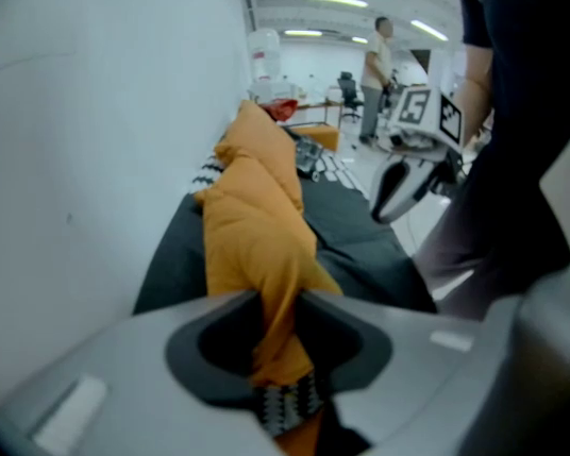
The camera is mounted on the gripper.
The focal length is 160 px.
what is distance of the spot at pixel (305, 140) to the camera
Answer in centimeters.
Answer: roughly 83.8 cm
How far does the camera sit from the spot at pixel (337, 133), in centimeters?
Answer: roughly 91.5 cm
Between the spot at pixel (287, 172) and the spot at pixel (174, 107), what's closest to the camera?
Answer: the spot at pixel (174, 107)
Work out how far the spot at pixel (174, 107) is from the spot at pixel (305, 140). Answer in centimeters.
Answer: roughly 74.0 cm
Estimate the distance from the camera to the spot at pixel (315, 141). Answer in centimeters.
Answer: roughly 84.8 cm
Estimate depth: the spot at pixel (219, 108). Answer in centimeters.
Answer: roughly 51.5 cm
